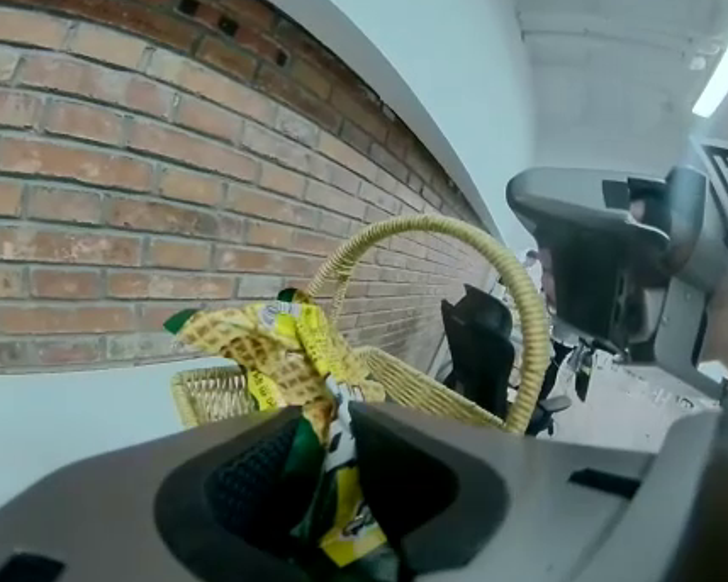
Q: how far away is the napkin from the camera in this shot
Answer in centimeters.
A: I don't see a napkin.
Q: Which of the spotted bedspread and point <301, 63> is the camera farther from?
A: I can't see the spotted bedspread here.
